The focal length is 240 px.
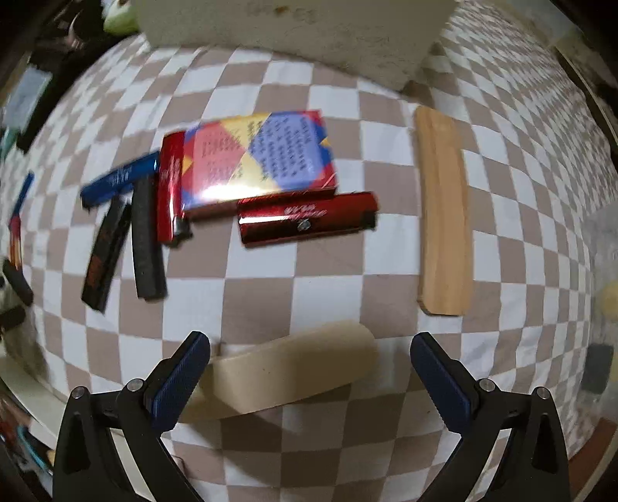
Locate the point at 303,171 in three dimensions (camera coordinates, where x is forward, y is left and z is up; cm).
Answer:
(12.2, 0.4, 5.1)

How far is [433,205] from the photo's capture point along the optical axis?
14.0 centimetres

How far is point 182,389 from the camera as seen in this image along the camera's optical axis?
0.241 feet

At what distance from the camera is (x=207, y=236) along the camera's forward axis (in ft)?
0.43

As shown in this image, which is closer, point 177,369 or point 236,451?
point 177,369

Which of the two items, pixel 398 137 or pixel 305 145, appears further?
pixel 398 137

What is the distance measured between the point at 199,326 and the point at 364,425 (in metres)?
0.12

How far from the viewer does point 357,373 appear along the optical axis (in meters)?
0.12

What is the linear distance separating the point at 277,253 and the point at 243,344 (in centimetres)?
5.5

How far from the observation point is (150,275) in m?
0.12

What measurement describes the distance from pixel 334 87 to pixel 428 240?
0.14 metres

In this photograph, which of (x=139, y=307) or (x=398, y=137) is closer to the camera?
(x=139, y=307)

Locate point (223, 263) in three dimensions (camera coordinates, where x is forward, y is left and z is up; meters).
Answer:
(0.129, 0.050, 0.001)

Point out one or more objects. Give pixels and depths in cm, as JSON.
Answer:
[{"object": "multicoloured card pack", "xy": [257, 155], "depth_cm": 12.0}, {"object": "pale cream block", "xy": [286, 371], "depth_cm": 11.6}, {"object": "red lighter", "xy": [170, 193], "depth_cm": 12.2}, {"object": "light wooden slat", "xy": [444, 212], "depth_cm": 13.9}, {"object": "dark blue lighter", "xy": [120, 178], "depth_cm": 11.9}]

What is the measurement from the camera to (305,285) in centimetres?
13.2

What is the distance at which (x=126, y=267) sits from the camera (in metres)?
0.12

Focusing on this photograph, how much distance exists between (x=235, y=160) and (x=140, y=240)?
0.08m

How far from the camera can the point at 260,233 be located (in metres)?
0.13
